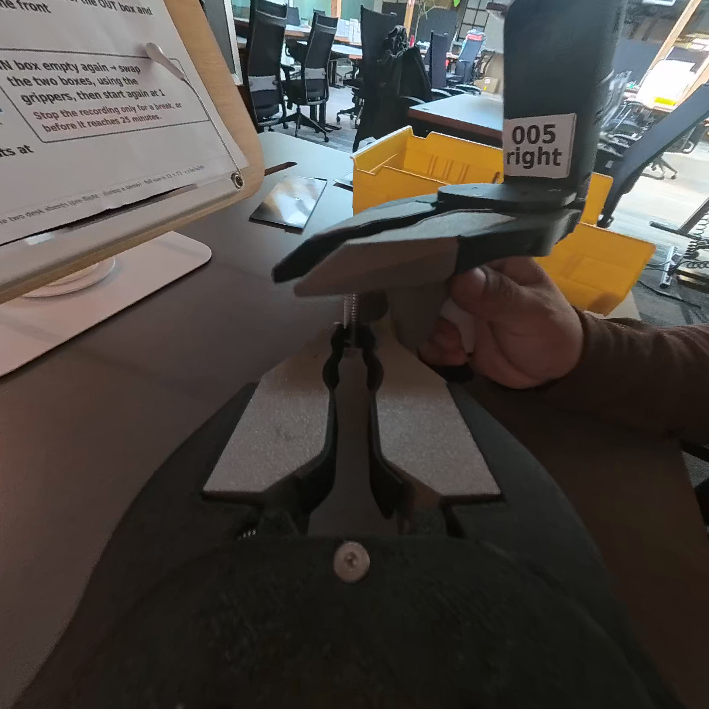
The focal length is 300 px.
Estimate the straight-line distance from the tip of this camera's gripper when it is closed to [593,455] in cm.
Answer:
21.1

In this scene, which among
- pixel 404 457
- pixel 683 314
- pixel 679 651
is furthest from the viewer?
pixel 683 314

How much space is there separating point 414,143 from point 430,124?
1355 mm

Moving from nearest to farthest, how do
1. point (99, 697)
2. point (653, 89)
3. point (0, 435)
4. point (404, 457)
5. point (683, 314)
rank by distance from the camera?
point (99, 697) < point (404, 457) < point (0, 435) < point (683, 314) < point (653, 89)

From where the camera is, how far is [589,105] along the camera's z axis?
13.6 centimetres

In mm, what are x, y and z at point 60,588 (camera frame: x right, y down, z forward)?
(-134, 106, 135)

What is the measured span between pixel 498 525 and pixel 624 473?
23.3 cm

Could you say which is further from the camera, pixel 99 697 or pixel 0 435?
pixel 0 435

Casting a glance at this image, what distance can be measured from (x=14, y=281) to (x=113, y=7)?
19.5cm

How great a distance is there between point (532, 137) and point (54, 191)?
262mm

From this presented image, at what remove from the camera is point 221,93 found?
0.845 ft

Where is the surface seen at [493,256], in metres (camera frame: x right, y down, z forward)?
(0.058, -0.041, 0.124)

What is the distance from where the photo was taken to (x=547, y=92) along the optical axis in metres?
0.14

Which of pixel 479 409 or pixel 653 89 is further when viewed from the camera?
pixel 653 89

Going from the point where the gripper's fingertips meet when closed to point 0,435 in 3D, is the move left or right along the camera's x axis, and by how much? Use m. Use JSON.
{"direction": "left", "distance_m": 0.208}

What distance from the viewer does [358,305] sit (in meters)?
0.13

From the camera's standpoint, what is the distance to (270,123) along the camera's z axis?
2.41 m

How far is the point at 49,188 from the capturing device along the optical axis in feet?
0.53

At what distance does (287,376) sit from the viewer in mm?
98

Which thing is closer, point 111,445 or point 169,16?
point 111,445

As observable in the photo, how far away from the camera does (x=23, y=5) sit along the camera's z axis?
0.518 ft

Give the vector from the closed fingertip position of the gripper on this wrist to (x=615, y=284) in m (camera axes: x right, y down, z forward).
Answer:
(0.241, -0.050, 0.122)

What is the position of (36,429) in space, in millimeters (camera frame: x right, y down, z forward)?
(-193, 45, 180)

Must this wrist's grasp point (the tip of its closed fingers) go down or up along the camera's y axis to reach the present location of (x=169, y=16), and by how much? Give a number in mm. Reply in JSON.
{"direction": "up", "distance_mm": 237}

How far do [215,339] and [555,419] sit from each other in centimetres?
28.7

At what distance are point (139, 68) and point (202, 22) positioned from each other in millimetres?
89

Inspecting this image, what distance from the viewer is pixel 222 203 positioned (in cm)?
24.7
